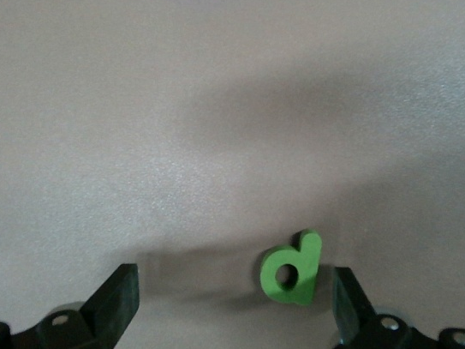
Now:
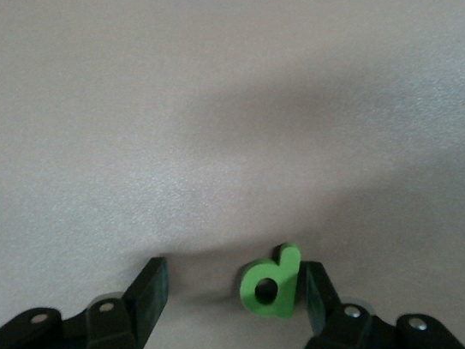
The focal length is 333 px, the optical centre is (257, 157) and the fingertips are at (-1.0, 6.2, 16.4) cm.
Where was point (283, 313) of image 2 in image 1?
[303, 299]
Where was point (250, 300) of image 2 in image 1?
[270, 286]
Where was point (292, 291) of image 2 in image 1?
[313, 276]
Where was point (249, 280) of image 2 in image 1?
[269, 266]
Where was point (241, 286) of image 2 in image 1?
[261, 272]
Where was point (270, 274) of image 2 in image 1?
[290, 261]
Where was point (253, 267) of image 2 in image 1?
[273, 254]
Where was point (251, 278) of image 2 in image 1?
[271, 264]
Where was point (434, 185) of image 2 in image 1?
[455, 173]
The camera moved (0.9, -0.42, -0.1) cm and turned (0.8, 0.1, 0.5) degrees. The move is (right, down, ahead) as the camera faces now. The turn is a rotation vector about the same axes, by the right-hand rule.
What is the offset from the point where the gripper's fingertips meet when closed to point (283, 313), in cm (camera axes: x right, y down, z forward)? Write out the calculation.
In image 1: (303, 299)
Lens distortion: small
Without the rotation = (303, 299) rotated by (-0.8, -0.1, -0.5) degrees = (304, 304)
Shift in x = 304 − 283 = 21 px
Pixels from centre = 304 − 257 = 47 px
Depth = (focal length × move right − pixels from centre × move ahead) ÷ shift = (333 × 0.9 − 47 × (-0.1)) ÷ 21 = (299.7 − (-4.7)) ÷ 21 = 304.4 ÷ 21 = 14.5 cm
Right of the camera = (x − centre x) × depth ÷ focal length = (283 − 257) × 14.5 ÷ 333 = 1.1 cm
Down from the camera = (y − centre y) × depth ÷ focal length = (313 − 157) × 14.5 ÷ 333 = 6.8 cm
Offset = (right, down, depth) − fingertips = (1.1, 6.8, 14.5) − (-1.0, 6.2, 16.4) = (2.1, 0.6, -1.9) cm
Would the fingertips close on that exact spot? maybe
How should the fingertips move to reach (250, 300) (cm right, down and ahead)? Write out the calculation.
In image 1: (270, 286)
Lens distortion: small
Without the rotation = (270, 286) rotated by (-0.8, -0.1, -0.5) degrees = (271, 291)
Shift in x = 271 − 250 = 21 px
Pixels from centre = 271 − 257 = 14 px
Depth = (focal length × move right − pixels from centre × move ahead) ÷ shift = (333 × 0.9 − 14 × (-0.1)) ÷ 21 = (299.7 − (-1.4)) ÷ 21 = 301.1 ÷ 21 = 14.3 cm
Right of the camera = (x − centre x) × depth ÷ focal length = (250 − 257) × 14.3 ÷ 333 = -0.3 cm
Down from the camera = (y − centre y) × depth ÷ focal length = (300 − 157) × 14.3 ÷ 333 = 6.1 cm
Offset = (right, down, depth) − fingertips = (-0.3, 6.1, 14.3) − (-1.0, 6.2, 16.4) = (0.7, -0.1, -2.1) cm
Would the fingertips close on that exact spot? yes
